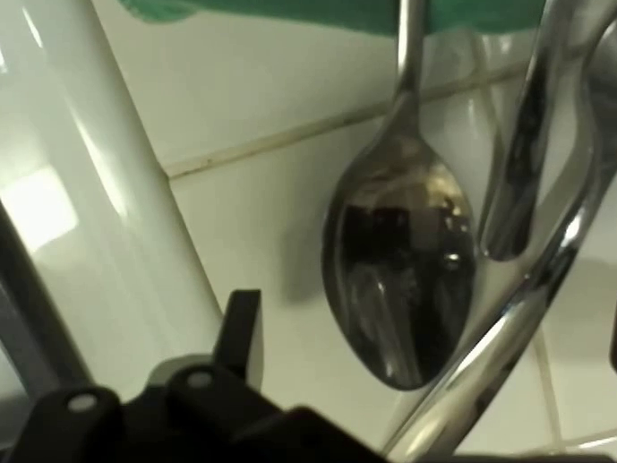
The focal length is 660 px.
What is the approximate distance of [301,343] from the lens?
0.180 m

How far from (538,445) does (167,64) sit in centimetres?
14.8

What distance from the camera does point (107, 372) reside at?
0.191 meters

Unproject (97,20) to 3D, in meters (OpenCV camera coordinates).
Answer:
(-0.048, -0.048, 0.150)

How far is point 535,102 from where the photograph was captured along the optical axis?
15.0cm

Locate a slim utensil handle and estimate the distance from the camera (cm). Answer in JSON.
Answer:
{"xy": [515, 210], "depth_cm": 16.1}

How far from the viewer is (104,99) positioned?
15.7 centimetres

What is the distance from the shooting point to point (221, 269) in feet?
0.562

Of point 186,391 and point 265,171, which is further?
point 265,171

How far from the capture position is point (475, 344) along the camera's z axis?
0.178 metres

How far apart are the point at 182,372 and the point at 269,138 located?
63 millimetres

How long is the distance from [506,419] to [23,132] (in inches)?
5.97

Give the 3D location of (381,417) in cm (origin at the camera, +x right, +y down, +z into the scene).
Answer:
(2.1, 5.4, 19.0)

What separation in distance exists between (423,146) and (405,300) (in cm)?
3.5

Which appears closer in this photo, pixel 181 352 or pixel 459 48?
pixel 459 48

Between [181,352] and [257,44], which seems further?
[181,352]

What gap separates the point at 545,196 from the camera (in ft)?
0.523

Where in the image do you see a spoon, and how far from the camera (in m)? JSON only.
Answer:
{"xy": [400, 261], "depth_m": 0.145}

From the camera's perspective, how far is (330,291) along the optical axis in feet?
0.502
